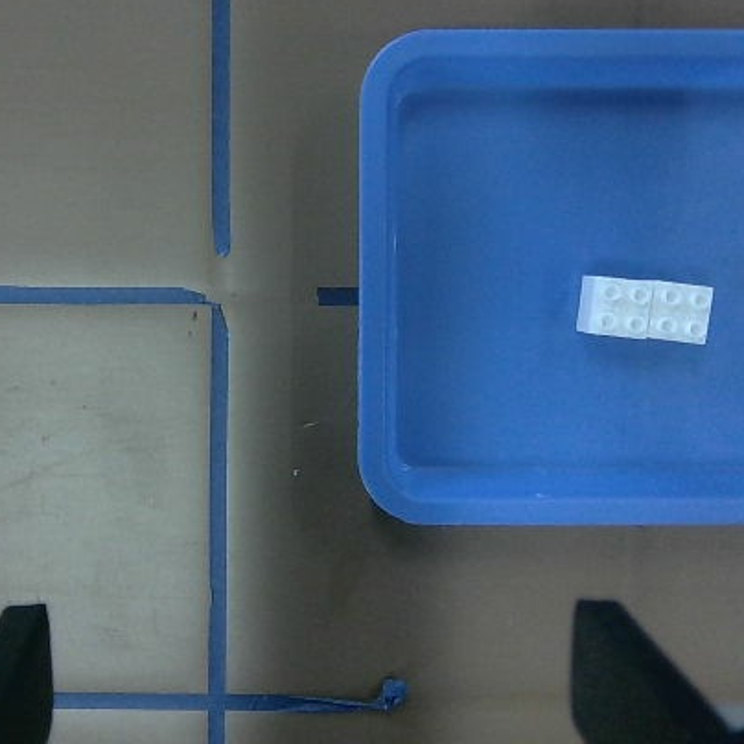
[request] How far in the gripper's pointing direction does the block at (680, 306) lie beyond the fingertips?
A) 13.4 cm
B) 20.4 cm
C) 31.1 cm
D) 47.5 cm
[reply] C)
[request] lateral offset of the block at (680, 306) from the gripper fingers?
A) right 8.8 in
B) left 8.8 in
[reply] A)
